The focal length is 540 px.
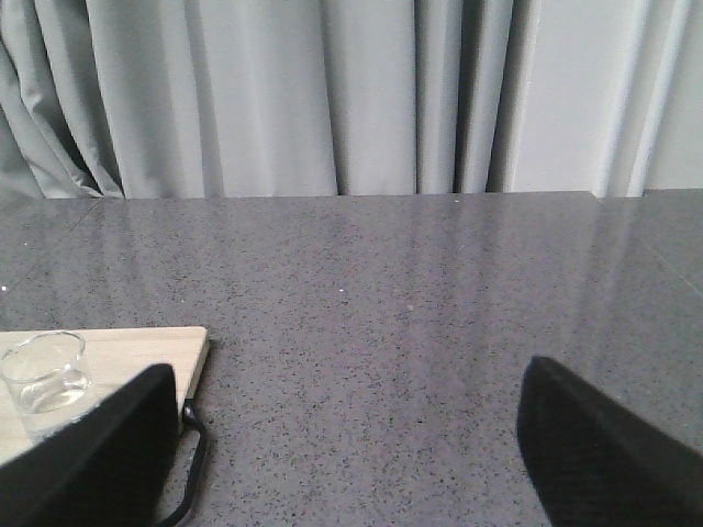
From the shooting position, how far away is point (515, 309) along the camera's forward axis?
0.504 metres

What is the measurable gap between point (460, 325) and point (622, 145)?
0.402 m

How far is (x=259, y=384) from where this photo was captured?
41.7 cm

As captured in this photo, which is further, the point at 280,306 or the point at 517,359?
the point at 280,306

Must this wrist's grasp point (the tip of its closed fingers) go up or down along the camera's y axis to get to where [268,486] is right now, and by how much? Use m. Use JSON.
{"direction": "down", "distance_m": 0.114}

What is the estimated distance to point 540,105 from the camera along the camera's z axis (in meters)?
0.698

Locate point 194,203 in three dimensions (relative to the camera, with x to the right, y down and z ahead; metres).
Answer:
(-0.217, -0.066, 0.727)

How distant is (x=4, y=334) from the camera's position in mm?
449

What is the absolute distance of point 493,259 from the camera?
58.9cm

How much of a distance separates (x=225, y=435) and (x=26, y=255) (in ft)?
1.243

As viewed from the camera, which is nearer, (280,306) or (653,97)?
(280,306)

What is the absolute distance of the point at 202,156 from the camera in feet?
2.437

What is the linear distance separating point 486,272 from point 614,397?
7.51 inches

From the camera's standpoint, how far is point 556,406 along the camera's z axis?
102 mm

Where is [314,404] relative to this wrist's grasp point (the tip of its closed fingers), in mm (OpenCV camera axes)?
(-31, 81, 281)

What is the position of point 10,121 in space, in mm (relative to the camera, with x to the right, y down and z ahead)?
(-439, -166, 689)

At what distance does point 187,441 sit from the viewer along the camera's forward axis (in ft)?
1.203

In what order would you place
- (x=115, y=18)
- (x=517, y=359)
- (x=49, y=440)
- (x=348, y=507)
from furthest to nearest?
(x=115, y=18), (x=517, y=359), (x=348, y=507), (x=49, y=440)

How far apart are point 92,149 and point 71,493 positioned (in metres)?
0.711

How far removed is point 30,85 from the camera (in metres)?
0.646

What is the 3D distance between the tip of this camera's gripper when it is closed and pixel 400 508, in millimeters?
240

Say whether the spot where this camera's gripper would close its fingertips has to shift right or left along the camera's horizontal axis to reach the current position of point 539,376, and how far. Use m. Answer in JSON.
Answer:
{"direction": "right", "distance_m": 0.036}

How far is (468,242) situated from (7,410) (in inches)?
18.30

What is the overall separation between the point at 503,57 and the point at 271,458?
0.547 meters

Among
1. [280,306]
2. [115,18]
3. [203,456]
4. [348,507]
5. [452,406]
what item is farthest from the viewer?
[115,18]

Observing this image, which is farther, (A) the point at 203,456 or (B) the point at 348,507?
(A) the point at 203,456

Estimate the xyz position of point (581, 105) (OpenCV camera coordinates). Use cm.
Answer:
(29.2, -18.9, 70.0)
